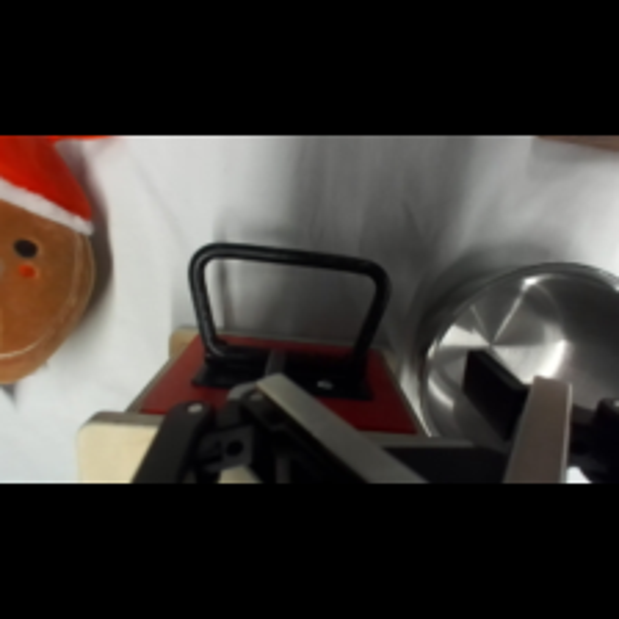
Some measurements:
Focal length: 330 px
[request] Along the viewing direction, how far away is the steel bowl at (531, 338) in centimetres? Round it. Leave out the unit.
[reply] 23
[request] So how far away from us is pixel (415, 169) in this picture in centimetres? Round it. Leave out the unit.
[reply] 20
[request] What is the distance between the camera and pixel (117, 346) in centimetres? Round it. Leave out the unit.
[reply] 23
